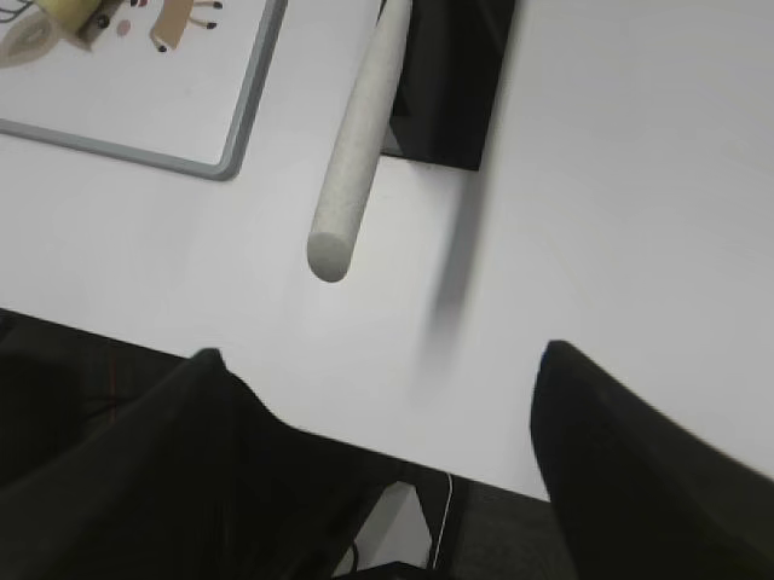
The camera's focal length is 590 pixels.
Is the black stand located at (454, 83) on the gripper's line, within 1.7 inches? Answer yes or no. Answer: No
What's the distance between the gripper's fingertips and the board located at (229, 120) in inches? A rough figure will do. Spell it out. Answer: Thirteen inches
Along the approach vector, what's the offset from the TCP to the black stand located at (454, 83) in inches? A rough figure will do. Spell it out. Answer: Twelve inches
